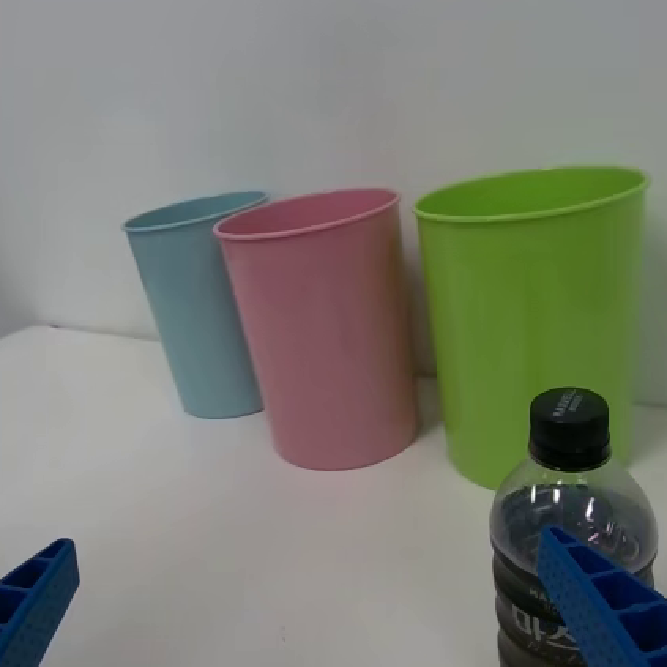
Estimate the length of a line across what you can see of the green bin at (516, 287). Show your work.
Physical size ≈ 14.2 cm
Edge pixels: (432, 339), (635, 312)
Size in the image = sqrt((635 - 432)^2 + (339 - 312)^2) = 205 px
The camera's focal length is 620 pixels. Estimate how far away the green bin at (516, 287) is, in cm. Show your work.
Depth = focal length * physical size / size in the image = 620 * 14.2 / 205 = 42.9 cm
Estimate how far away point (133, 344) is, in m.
0.98
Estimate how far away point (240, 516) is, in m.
0.52
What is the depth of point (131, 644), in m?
0.42
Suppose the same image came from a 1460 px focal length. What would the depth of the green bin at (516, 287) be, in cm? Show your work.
Depth = focal length * physical size / size in the image = 1460 * 14.2 / 205 = 101.1 cm
